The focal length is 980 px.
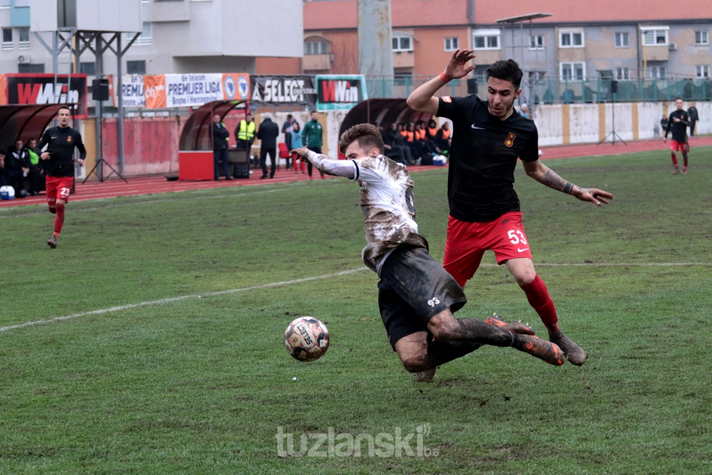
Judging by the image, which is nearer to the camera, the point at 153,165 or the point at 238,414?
the point at 238,414

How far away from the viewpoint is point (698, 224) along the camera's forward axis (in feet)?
52.4

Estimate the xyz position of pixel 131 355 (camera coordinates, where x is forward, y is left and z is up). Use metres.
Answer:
(7.50, 1.72, -0.90)

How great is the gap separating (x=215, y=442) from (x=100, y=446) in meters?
0.60

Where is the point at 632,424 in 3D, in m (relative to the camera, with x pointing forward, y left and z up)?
(5.33, -1.50, -1.01)

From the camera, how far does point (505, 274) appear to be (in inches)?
460

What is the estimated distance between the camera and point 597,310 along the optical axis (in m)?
8.92

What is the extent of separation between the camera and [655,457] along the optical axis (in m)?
4.75

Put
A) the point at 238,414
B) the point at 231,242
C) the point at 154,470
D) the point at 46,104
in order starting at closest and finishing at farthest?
the point at 154,470 < the point at 238,414 < the point at 231,242 < the point at 46,104

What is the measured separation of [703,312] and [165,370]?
186 inches

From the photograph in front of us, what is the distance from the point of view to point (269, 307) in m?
9.53

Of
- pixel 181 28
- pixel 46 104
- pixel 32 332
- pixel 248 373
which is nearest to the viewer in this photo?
pixel 248 373

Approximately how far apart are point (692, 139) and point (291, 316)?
169 ft

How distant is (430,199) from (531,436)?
56.0 feet

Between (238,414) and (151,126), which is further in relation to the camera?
(151,126)

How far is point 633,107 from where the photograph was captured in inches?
2355

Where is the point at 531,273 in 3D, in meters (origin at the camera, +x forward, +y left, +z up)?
(6.44, -1.15, -0.24)

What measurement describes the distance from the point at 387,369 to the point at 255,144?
32.1 metres

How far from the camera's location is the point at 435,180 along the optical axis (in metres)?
28.7

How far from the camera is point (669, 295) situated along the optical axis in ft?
31.6

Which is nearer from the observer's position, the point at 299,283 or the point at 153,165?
the point at 299,283

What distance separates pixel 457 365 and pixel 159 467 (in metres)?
2.81

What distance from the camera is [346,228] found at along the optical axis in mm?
17047
